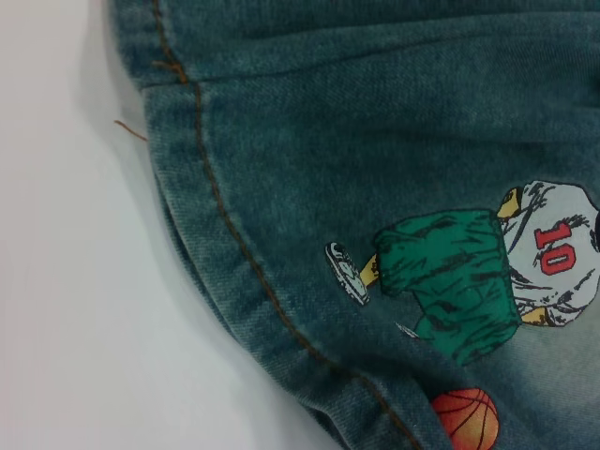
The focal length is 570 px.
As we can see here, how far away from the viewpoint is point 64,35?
165 mm

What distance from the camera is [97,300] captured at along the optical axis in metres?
0.165

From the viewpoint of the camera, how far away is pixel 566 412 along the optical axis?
0.233 m

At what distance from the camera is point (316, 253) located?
0.196 meters

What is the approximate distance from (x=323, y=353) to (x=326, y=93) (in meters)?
0.083

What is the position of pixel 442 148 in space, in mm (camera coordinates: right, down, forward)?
(56, -30, 216)

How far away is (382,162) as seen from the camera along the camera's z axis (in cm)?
20.6

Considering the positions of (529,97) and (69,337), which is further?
(529,97)

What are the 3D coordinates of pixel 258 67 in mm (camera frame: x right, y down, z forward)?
(-11, -49, 175)

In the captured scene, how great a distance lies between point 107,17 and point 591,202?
0.205 meters

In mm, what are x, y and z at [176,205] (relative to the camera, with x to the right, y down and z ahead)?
(-36, -7, 174)

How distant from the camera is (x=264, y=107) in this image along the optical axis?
18.0 cm

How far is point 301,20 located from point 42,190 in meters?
0.098

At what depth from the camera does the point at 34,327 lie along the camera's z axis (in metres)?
0.158

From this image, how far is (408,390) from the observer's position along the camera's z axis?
0.597 feet

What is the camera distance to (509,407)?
22.1 centimetres

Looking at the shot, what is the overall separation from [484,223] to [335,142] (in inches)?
2.88

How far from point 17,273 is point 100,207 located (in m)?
0.028

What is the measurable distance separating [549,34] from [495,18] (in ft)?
0.080
